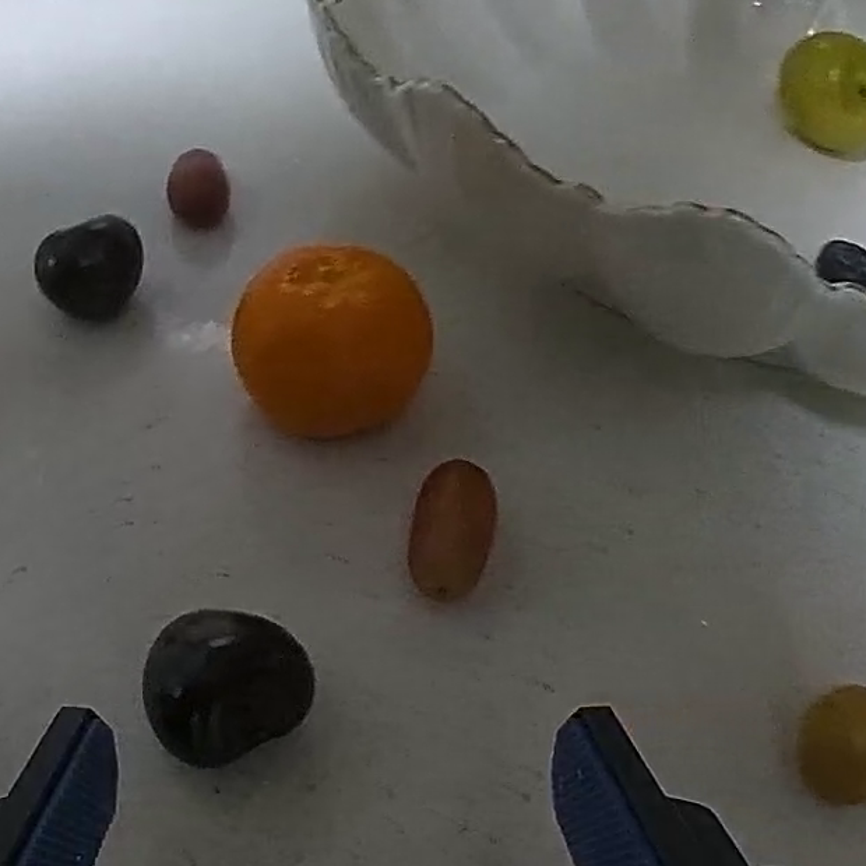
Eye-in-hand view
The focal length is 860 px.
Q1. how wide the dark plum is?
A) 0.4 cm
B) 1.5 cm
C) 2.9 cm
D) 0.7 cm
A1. C

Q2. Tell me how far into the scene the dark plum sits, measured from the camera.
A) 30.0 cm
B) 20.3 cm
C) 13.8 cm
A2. C

